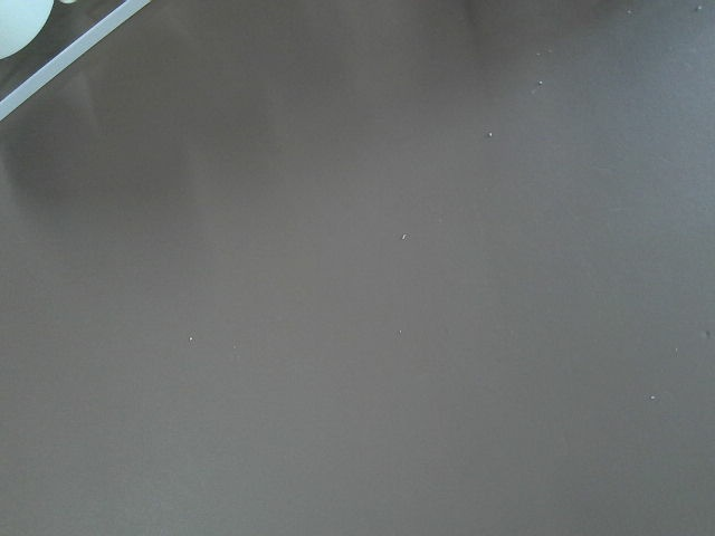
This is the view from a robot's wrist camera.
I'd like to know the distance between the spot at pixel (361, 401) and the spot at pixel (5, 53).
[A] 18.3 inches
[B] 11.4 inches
[B]
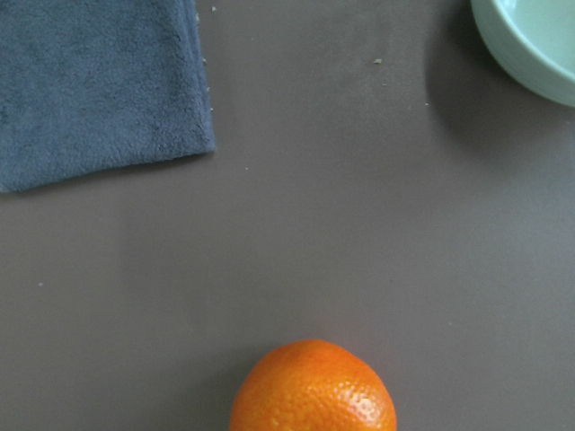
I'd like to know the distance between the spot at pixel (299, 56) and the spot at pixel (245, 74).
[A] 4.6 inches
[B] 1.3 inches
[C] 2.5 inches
[B]
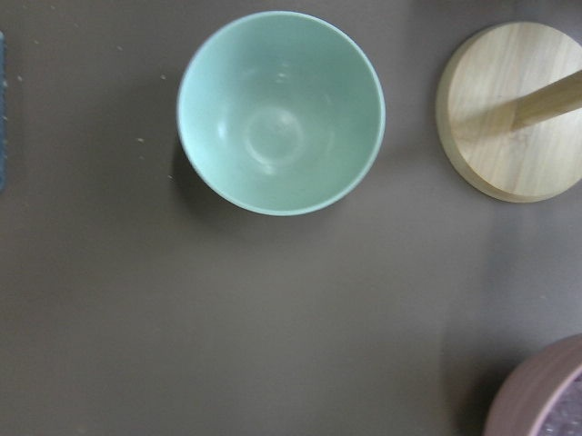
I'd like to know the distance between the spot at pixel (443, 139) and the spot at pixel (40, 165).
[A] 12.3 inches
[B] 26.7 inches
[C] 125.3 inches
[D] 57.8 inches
[A]
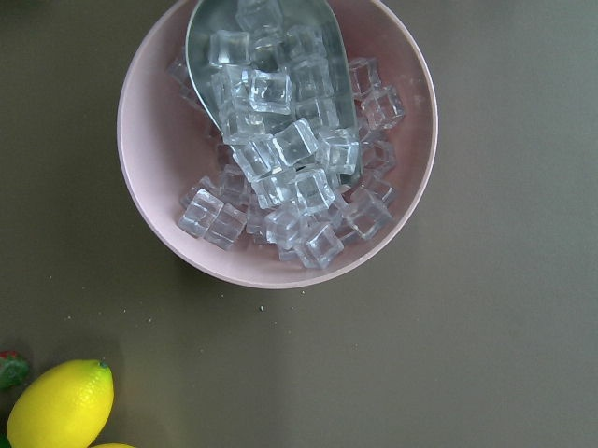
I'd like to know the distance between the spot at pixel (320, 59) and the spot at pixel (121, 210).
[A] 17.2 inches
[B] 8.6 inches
[B]
